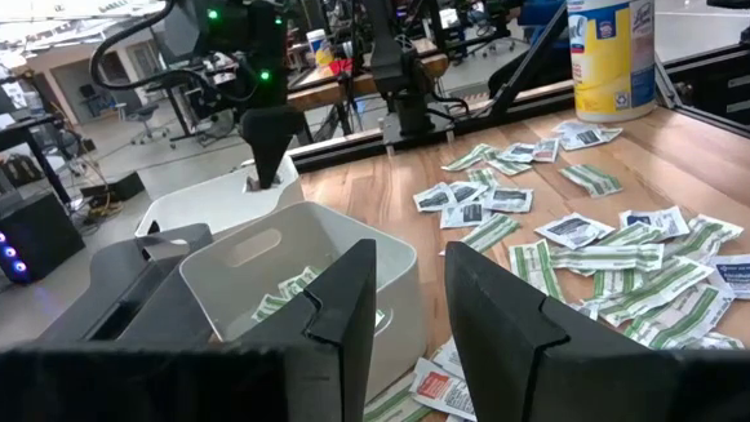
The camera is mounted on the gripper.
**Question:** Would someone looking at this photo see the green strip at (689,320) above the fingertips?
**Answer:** no

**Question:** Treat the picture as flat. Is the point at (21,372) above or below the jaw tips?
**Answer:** below

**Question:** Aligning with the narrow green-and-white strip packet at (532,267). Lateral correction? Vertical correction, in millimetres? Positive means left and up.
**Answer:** (-126, -133)

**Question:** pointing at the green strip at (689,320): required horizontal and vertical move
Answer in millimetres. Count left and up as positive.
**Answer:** (-199, -120)

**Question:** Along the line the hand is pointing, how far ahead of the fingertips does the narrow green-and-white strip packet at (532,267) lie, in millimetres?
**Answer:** 233

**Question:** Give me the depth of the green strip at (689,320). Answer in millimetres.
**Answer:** 280

